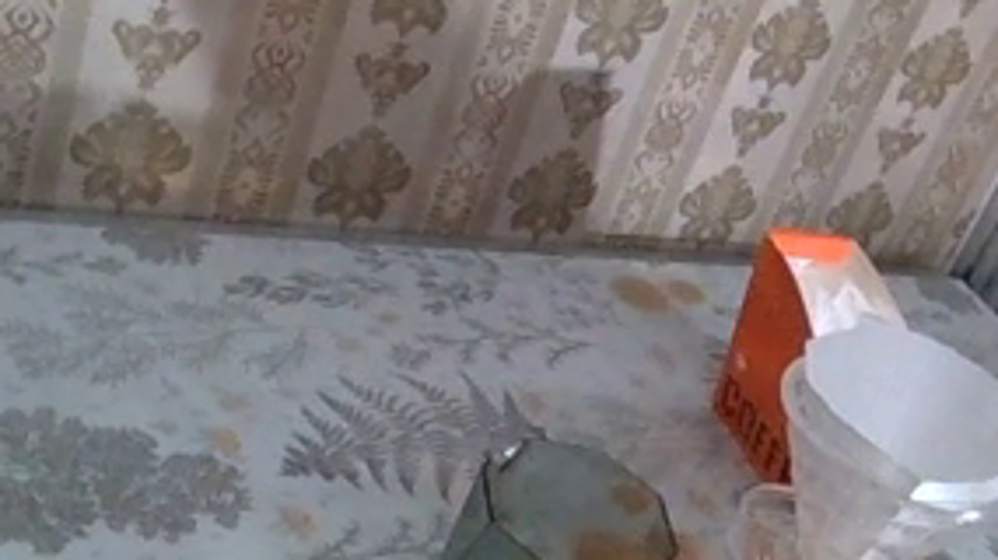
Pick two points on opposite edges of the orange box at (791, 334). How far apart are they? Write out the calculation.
True size ≈ 13.2 cm
Opposite edges: (726, 424), (856, 246)
Size in pixels = sqrt((856 - 726)^2 + (424 - 246)^2) = 220 px
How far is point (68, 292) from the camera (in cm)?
69.9
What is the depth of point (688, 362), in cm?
85.9
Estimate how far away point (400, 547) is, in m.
0.628
